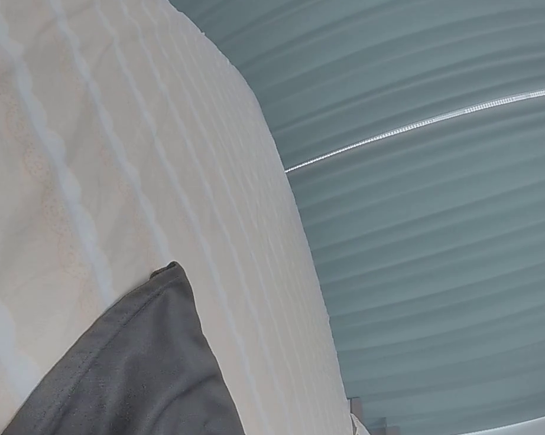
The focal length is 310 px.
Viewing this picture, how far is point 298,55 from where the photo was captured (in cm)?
148.4

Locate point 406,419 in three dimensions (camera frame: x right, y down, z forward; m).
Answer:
(0.871, 1.096, 1.568)

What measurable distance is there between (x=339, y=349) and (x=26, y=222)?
5.606ft

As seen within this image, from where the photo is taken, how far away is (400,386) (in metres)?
1.562

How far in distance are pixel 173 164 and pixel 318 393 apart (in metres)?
0.641

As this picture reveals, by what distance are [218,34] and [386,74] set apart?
32.24 inches

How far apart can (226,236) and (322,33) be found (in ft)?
4.699

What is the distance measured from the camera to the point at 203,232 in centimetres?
32.6

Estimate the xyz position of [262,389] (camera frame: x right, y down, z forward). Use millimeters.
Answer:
(-3, 209, 346)

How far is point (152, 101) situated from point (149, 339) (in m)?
0.260

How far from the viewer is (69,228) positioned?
0.151 metres

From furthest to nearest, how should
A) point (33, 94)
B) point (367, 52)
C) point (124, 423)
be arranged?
point (367, 52) > point (33, 94) > point (124, 423)

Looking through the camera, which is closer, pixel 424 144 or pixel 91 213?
pixel 91 213

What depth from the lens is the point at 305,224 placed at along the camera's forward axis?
1567mm

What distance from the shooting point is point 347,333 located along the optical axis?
158.6 cm

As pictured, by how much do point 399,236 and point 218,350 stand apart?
139.1 centimetres

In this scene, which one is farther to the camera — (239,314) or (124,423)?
(239,314)

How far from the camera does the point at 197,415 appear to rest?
0.636ft

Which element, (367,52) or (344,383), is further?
(344,383)

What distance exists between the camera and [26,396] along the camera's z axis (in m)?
0.088

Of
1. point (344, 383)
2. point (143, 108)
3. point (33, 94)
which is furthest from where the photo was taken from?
point (344, 383)

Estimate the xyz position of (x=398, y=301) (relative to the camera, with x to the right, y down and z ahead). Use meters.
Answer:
(0.644, 0.383, 1.525)

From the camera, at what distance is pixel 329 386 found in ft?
2.866
